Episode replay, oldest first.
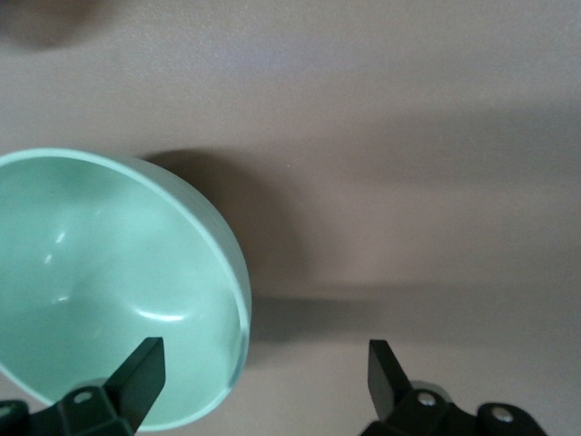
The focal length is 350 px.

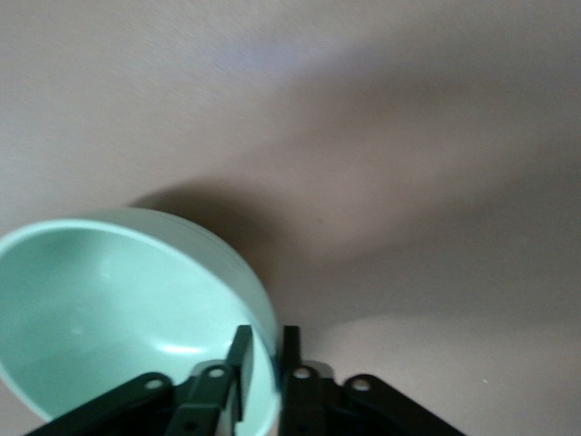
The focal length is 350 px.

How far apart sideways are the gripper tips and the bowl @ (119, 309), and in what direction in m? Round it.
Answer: left by 0.09 m
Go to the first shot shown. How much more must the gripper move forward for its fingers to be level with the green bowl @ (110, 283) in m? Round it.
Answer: 0.04 m
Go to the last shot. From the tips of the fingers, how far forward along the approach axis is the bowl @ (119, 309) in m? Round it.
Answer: 0.03 m
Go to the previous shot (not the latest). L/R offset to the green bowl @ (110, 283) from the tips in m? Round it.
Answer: left by 0.09 m
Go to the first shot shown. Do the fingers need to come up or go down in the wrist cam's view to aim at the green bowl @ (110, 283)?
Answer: up
